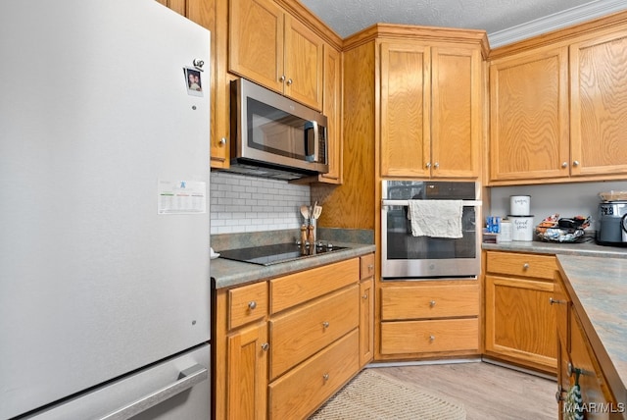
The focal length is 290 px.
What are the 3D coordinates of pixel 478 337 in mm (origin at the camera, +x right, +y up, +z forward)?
(1220, -938, 2176)

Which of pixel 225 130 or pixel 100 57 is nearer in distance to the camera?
pixel 100 57

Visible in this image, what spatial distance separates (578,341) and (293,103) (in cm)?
164

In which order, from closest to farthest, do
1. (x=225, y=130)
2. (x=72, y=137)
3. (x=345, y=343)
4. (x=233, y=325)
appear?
1. (x=72, y=137)
2. (x=233, y=325)
3. (x=225, y=130)
4. (x=345, y=343)

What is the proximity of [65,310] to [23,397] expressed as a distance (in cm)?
19

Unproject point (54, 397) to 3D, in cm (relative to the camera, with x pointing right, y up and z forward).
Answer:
(-60, -44, 69)

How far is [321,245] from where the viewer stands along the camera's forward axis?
2066 mm

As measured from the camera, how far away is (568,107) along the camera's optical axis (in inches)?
84.0

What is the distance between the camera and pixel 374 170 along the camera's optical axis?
2156 millimetres

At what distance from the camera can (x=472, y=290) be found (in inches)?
85.4

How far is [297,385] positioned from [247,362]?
0.41 m

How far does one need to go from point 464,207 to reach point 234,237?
1647mm

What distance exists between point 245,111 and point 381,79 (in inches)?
45.8

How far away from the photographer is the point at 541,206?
8.05 feet

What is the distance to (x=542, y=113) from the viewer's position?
2.22 metres

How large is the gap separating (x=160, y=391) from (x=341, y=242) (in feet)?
5.19

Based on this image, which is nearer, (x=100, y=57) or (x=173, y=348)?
(x=100, y=57)

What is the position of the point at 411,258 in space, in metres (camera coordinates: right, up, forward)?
(0.72, -0.35, 2.14)

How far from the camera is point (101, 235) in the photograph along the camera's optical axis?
0.76 metres

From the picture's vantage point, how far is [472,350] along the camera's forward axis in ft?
7.14

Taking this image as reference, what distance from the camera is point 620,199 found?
2039mm

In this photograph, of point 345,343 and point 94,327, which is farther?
point 345,343

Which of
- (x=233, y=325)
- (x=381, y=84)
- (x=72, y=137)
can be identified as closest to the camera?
(x=72, y=137)
